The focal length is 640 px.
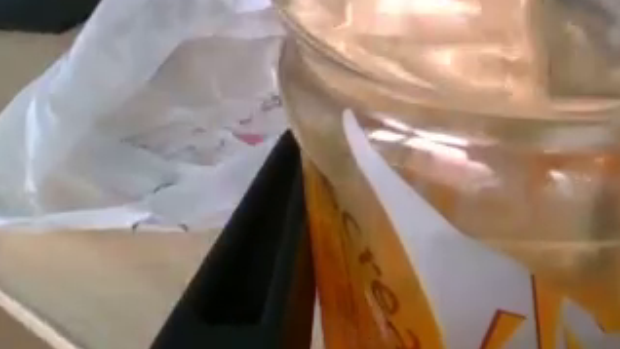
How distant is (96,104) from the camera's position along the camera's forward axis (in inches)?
22.18

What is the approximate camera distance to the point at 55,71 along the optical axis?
544mm

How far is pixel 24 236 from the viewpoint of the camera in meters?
0.478

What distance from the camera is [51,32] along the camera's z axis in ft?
2.746

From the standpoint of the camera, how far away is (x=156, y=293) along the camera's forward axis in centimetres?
40.2

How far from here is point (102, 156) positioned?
0.540 meters

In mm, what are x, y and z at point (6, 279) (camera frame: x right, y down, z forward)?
(-190, 67, 444)

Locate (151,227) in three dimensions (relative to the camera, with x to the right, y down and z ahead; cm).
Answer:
(-9.7, 3.2, 41.9)

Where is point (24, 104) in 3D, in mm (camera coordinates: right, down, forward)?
(-212, -54, 520)

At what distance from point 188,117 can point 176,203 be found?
17.9cm

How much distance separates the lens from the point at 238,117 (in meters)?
0.571

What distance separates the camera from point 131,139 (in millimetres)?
568

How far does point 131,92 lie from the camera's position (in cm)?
60.1
